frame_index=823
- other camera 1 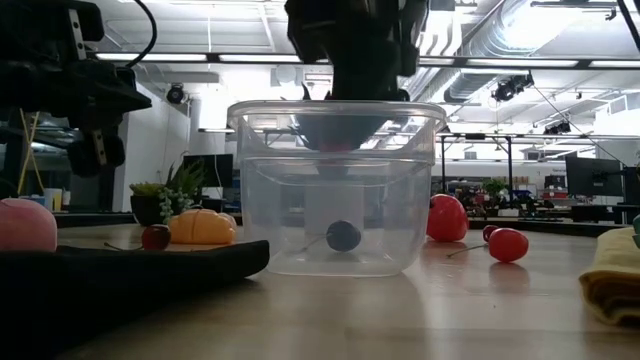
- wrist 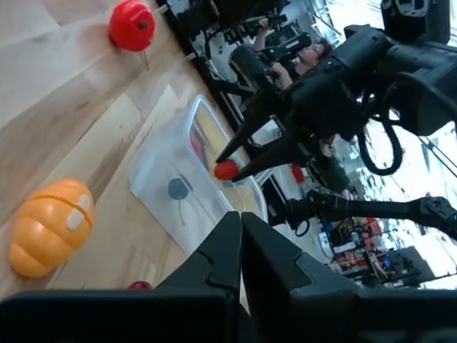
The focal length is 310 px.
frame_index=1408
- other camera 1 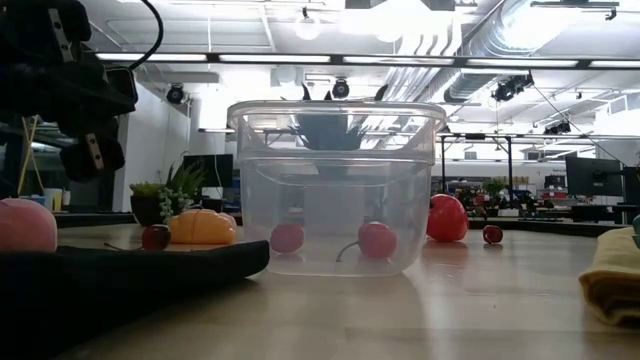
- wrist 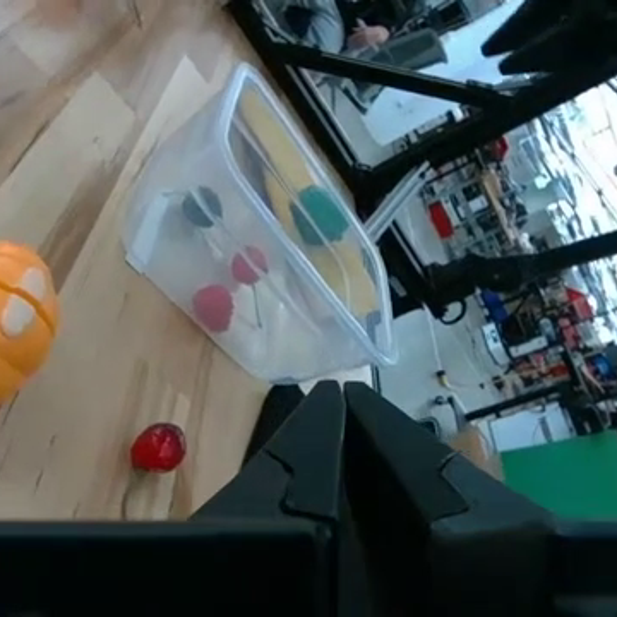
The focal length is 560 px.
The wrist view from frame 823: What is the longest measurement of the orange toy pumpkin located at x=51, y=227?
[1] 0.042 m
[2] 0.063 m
2
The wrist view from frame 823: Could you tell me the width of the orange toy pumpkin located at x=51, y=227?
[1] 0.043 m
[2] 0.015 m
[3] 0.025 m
1
